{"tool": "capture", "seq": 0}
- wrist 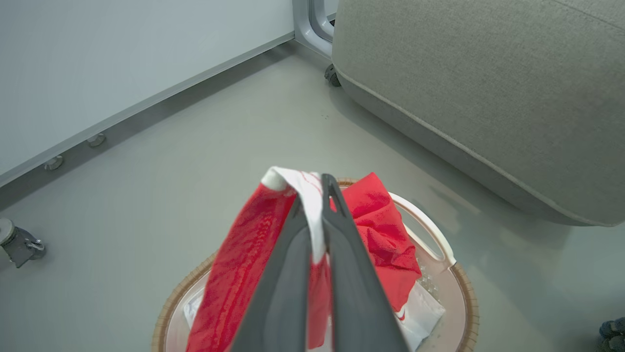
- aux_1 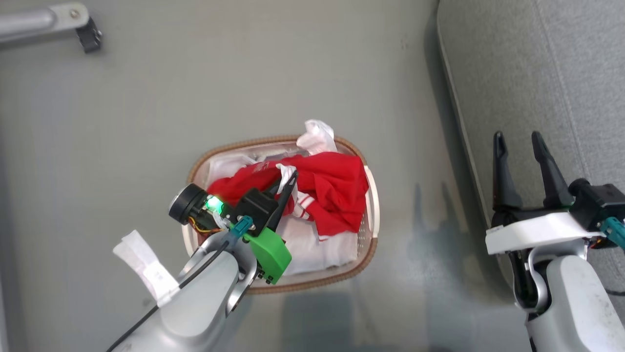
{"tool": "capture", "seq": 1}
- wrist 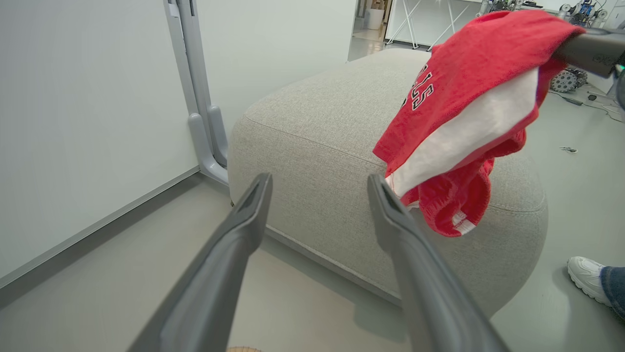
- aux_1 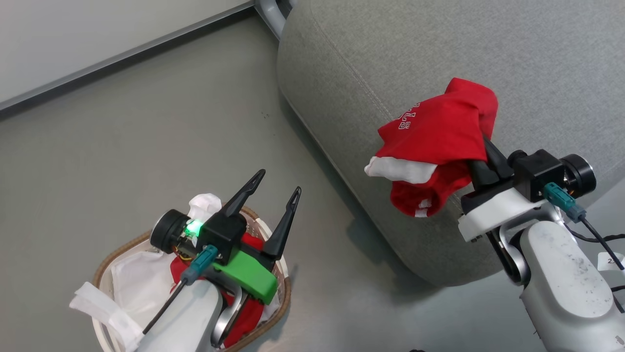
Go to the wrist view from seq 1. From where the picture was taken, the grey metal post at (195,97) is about 66.7 centimetres away.
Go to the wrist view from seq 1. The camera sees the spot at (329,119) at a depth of 42.3 centimetres.
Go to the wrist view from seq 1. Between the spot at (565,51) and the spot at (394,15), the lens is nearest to the spot at (565,51).
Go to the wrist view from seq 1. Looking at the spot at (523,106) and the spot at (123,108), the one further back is the spot at (123,108).
